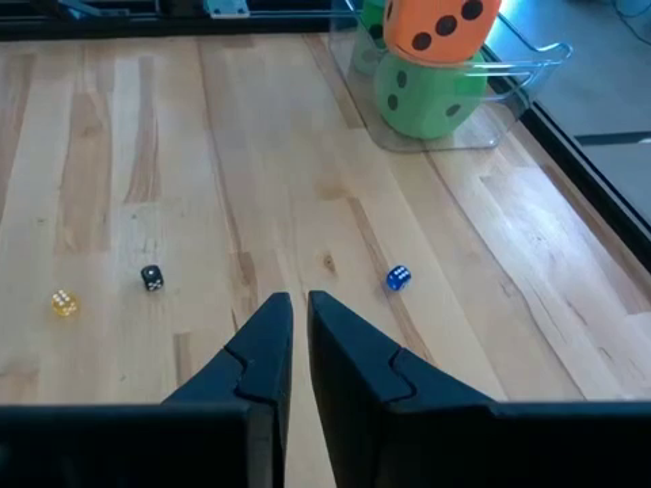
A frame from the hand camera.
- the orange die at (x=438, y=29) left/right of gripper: right
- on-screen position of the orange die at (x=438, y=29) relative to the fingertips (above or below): above
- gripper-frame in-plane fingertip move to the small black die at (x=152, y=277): 9.5 cm left, 8.2 cm down
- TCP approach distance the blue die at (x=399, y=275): 21.5 cm
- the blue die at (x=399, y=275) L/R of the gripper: right
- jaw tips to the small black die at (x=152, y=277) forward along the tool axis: 20.0 cm
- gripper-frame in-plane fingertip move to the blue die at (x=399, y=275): 9.1 cm right, 8.8 cm down
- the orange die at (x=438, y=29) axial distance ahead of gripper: 31.2 cm
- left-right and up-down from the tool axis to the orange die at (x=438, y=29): 13.3 cm right, 9.4 cm up
